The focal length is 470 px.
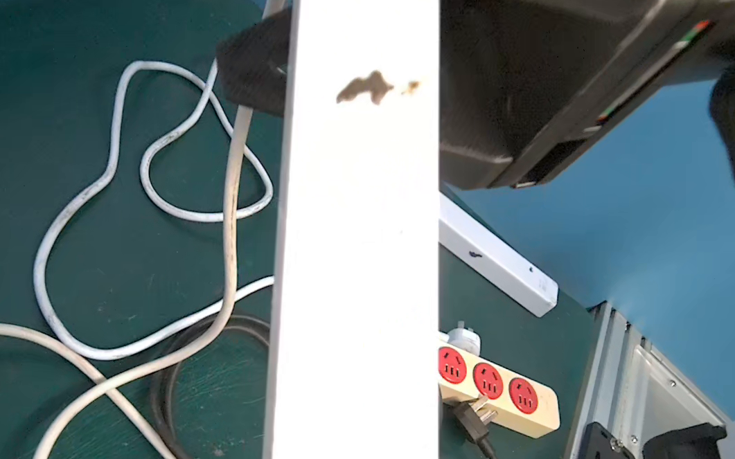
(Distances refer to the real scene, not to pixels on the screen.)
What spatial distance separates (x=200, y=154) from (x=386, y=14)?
42.0cm

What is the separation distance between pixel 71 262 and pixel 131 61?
0.753ft

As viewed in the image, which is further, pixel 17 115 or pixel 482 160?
pixel 17 115

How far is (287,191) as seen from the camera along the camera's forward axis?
0.219ft

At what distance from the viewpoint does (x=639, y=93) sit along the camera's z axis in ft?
0.374

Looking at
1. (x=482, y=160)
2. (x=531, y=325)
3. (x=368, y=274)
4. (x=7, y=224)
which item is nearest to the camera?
(x=368, y=274)

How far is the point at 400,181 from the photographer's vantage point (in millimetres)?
70

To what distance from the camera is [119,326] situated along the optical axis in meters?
0.327

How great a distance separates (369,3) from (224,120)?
45.3cm

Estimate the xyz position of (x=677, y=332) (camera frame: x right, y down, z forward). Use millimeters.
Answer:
(427, 138, 663)

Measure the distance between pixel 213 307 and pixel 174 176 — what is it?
0.131 metres

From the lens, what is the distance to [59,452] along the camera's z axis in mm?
263

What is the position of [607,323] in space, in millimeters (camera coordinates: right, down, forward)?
(329, 126, 657)

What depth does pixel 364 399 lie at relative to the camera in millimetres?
60

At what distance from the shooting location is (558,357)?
0.571m

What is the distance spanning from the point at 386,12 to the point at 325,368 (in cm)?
5.0

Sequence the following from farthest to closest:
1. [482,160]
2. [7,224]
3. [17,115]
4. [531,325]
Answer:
[531,325] > [17,115] > [7,224] > [482,160]

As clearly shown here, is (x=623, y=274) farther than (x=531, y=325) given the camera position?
Yes

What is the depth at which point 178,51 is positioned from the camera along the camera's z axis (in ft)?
1.730

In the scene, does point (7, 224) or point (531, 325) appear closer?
point (7, 224)

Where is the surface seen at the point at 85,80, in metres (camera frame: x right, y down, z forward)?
(-0.260, -0.125, 0.442)

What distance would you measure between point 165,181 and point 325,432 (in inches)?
16.14

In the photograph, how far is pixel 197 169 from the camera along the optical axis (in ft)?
1.474
